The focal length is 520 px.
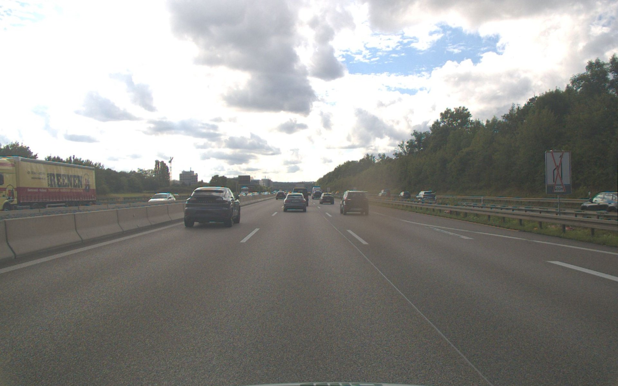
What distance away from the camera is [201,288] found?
810 centimetres

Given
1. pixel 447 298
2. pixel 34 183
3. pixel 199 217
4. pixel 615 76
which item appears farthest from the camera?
pixel 615 76

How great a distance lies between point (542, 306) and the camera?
23.5ft

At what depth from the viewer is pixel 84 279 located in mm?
8755

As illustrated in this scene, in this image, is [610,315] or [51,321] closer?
[51,321]

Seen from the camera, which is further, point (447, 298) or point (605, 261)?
point (605, 261)

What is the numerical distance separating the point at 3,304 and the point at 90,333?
241 cm

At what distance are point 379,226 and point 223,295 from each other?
16.7 meters

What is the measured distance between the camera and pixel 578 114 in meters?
54.7

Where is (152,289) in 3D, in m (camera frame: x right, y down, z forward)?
(-2.47, 1.45, 7.93)

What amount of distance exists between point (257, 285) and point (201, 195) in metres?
11.9

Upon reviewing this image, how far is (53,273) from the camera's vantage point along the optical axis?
947 cm

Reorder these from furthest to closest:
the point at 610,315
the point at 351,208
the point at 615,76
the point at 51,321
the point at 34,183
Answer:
the point at 615,76, the point at 34,183, the point at 351,208, the point at 610,315, the point at 51,321

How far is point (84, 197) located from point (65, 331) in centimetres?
4414

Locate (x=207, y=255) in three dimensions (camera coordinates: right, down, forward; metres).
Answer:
(-2.51, 1.47, 12.23)

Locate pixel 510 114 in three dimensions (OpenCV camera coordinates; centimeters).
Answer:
(2961, -1073, 7816)

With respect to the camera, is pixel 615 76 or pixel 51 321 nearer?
pixel 51 321

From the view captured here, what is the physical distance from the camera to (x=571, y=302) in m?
7.35

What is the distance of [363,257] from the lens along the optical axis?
476 inches

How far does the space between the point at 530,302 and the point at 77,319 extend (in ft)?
19.6

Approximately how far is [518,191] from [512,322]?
60.3m

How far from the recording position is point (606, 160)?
152 feet

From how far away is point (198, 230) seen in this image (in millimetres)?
20172
